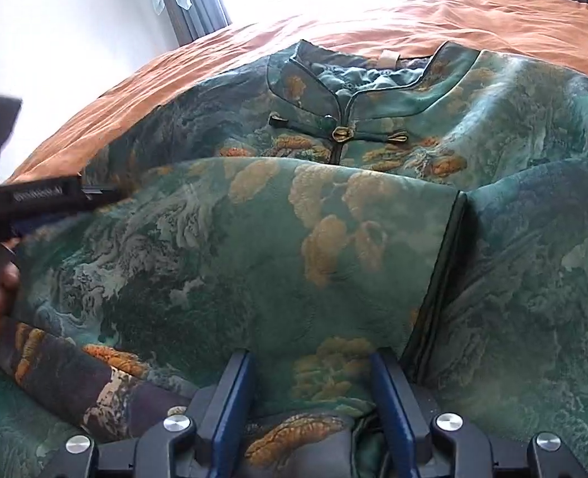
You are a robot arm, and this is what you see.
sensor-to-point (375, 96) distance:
8 inches.
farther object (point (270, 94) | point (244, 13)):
Point (244, 13).
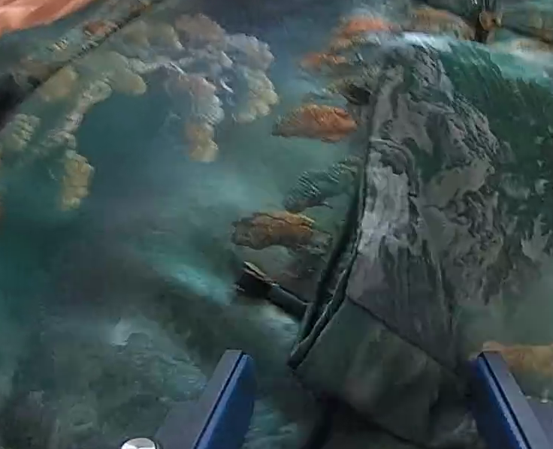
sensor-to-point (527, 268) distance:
5 inches.
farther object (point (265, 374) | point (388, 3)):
Point (388, 3).
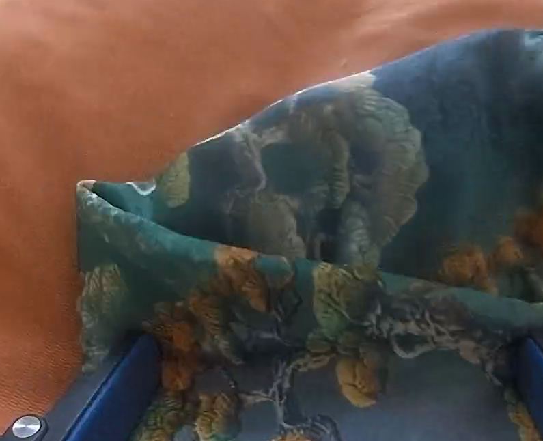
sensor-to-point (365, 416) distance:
3 inches.
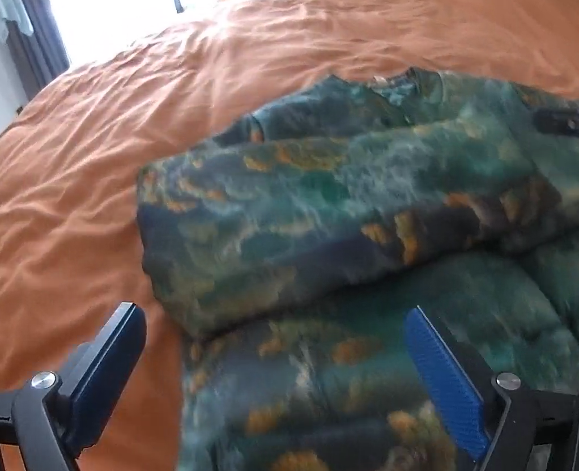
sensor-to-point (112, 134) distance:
19 inches.
